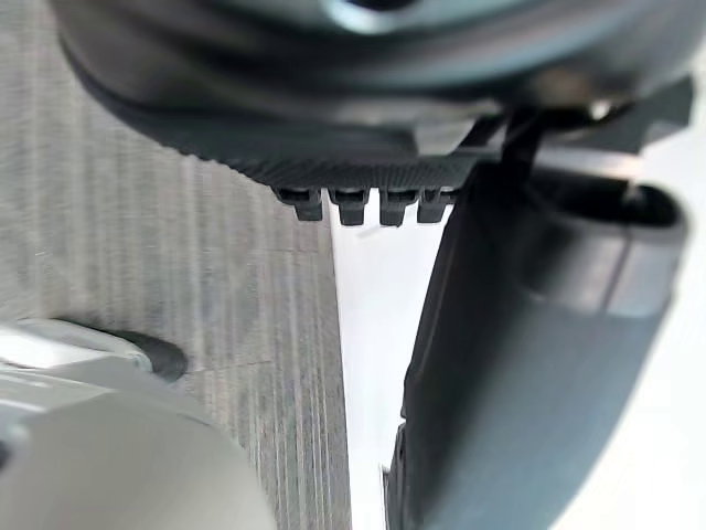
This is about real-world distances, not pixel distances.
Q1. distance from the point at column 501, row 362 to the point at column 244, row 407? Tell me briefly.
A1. Somewhere around 25.0 inches.

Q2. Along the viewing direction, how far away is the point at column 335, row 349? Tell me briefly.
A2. About 27.9 inches.

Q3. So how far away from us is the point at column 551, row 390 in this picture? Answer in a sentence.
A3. The depth is 1.9 inches.

